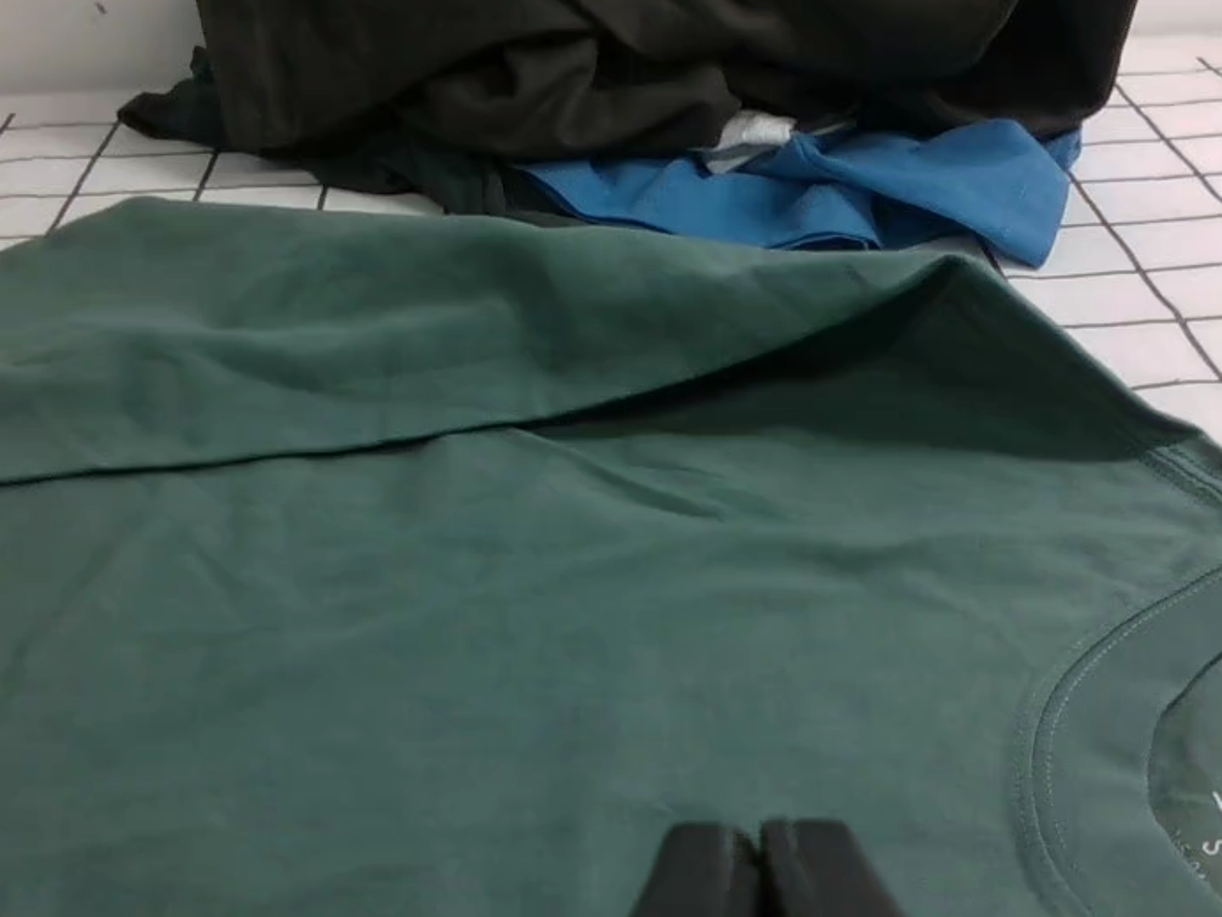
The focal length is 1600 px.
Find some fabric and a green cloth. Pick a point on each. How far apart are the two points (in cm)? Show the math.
Fabric: at (857, 188), depth ~ 56.1 cm
Green cloth: at (198, 576), depth ~ 41.3 cm
Offset across the image ~ 22.6 cm
Depth offset = 56.1 - 41.3 = 14.8 cm
Total distance = sqrt(offset across the image**2 + depth offset**2) = sqrt(22.6**2 + 14.8**2) = 27.0 cm
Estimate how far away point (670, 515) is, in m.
0.43
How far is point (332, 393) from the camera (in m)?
0.47
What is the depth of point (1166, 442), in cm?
43.8
